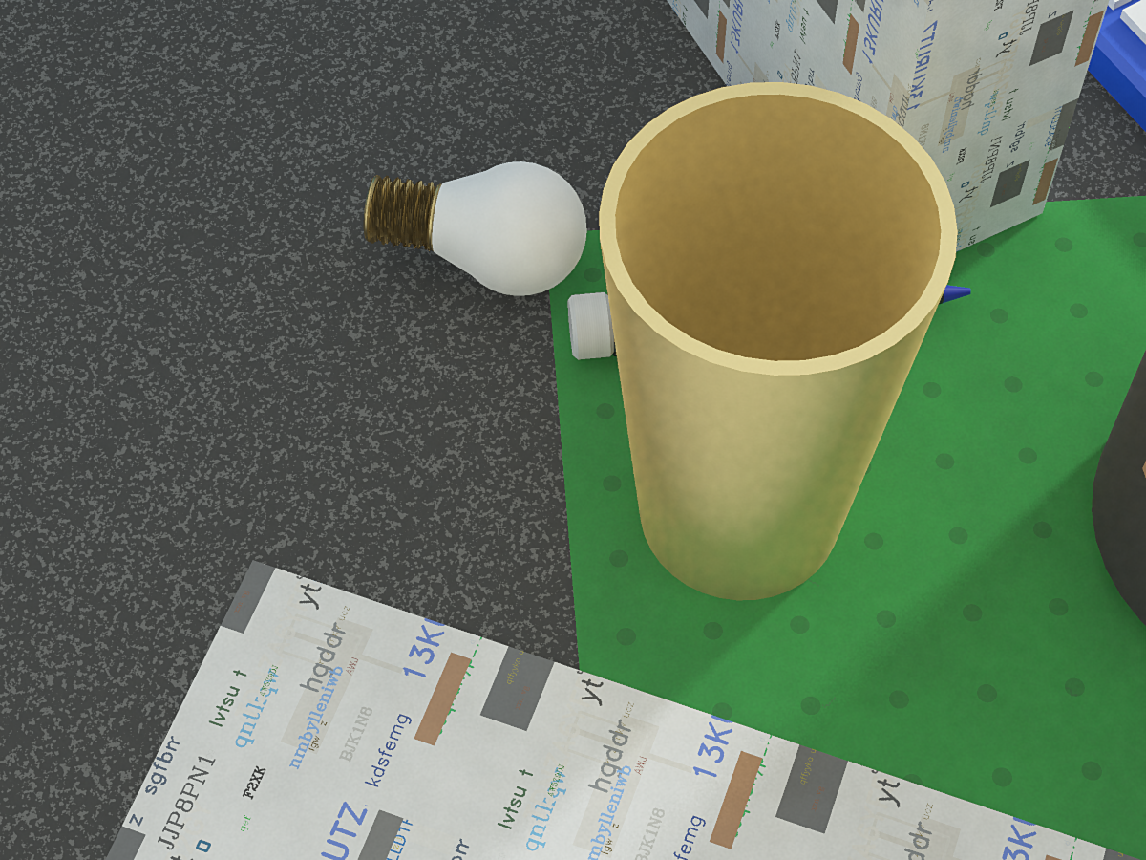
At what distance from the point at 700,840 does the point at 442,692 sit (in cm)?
6.6

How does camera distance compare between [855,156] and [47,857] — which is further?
[47,857]

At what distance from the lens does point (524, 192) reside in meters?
0.50

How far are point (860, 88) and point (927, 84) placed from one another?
25 mm

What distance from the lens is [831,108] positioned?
0.41 m

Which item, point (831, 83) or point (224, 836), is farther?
point (831, 83)

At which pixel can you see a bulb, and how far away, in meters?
(486, 224), 0.503 meters

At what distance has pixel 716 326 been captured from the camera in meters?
0.47

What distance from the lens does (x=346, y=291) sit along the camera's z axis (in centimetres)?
52.8

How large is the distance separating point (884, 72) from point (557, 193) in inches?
3.32

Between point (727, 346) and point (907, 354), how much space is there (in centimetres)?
8.5

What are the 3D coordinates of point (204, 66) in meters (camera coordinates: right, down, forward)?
(-0.097, -0.095, 0.564)

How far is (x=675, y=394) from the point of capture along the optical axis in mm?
403

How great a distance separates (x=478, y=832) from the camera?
0.46 metres

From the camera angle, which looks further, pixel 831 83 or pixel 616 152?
pixel 616 152

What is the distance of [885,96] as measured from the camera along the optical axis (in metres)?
0.47

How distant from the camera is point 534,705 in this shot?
473 millimetres

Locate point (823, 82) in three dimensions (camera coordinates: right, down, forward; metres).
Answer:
(0.058, -0.081, 0.500)
